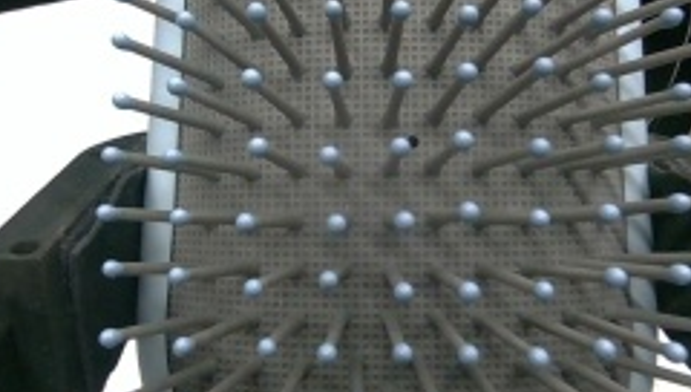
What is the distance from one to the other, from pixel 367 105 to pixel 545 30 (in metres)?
0.03

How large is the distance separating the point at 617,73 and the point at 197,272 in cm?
6.2

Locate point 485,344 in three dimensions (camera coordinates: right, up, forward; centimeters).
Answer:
(1.8, -1.9, 8.2)

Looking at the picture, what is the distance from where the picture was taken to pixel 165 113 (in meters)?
0.08

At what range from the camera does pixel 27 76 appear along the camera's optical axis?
406 millimetres

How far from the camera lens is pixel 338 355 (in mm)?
82

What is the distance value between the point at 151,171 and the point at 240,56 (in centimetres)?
1.9

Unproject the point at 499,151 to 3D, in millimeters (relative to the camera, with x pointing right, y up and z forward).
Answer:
(21, 6, 85)

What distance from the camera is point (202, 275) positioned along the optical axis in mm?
77

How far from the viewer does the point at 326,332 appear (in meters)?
0.08

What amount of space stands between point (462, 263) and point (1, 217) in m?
0.27

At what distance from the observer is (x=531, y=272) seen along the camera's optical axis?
0.261ft

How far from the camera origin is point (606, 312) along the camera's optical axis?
8.1 centimetres

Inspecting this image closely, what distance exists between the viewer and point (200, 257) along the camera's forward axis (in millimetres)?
85

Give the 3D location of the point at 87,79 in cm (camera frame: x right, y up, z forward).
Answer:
(-17.3, 7.9, 41.4)

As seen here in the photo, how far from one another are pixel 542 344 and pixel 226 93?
53 millimetres

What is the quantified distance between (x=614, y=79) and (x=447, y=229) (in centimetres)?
3.1

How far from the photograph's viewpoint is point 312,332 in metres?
0.08
